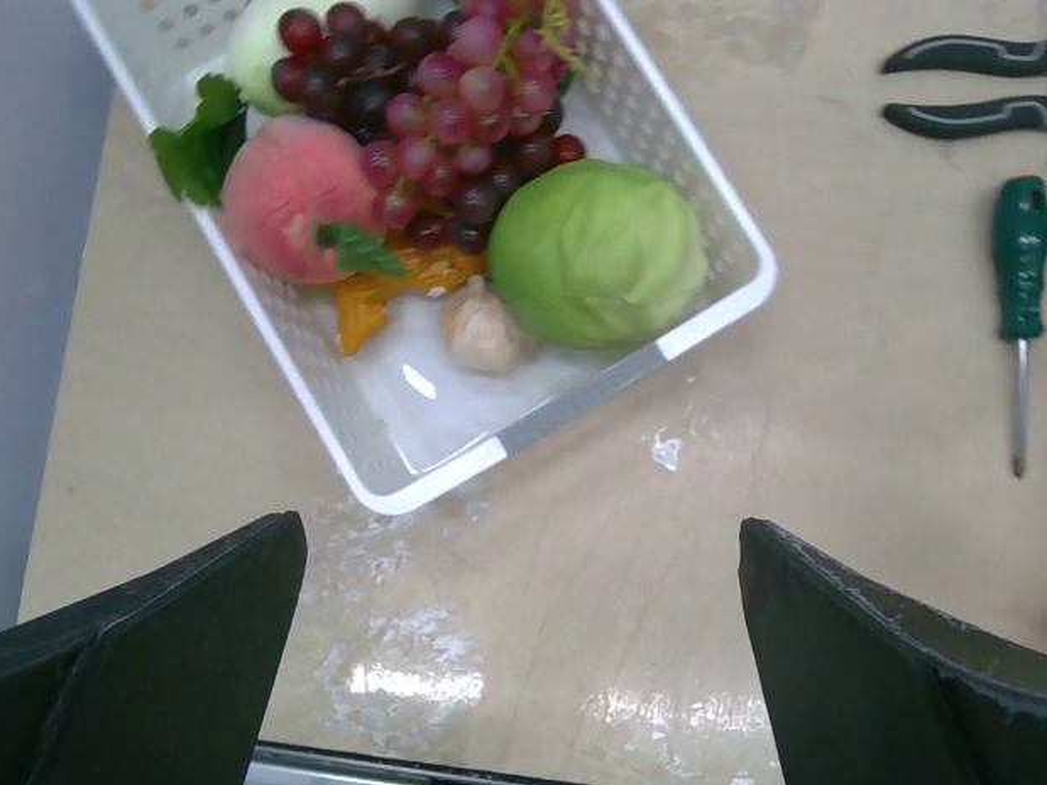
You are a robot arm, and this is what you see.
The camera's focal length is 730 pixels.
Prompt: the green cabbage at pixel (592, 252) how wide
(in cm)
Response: 9.4 centimetres

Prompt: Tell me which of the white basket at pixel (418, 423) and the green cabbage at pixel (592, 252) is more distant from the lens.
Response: the white basket

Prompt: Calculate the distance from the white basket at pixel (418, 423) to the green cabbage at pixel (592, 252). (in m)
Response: 0.147 metres

